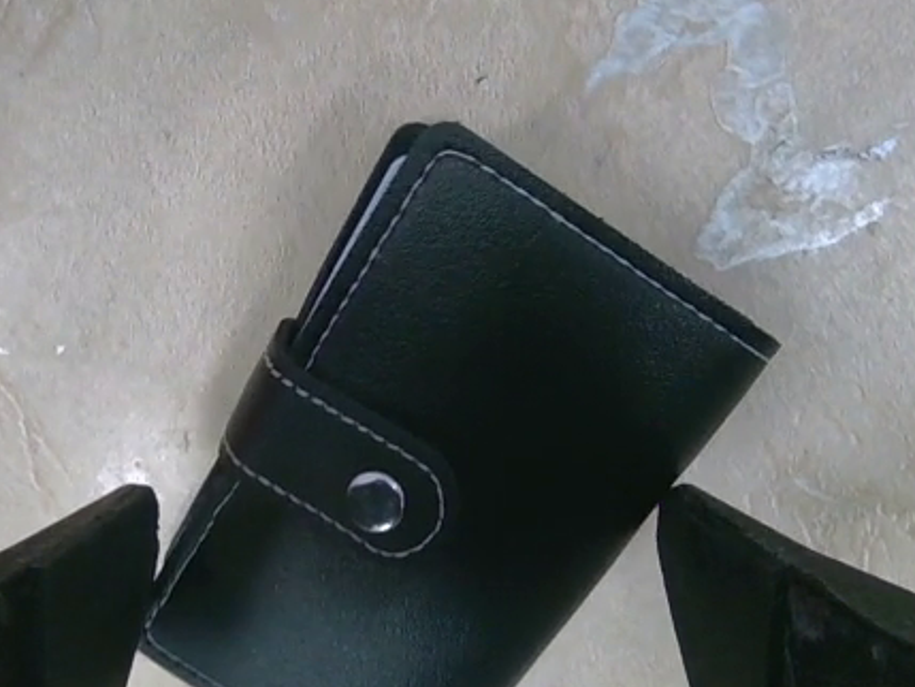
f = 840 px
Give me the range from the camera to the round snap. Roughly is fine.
~5 in
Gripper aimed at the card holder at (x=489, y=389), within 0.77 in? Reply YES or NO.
NO
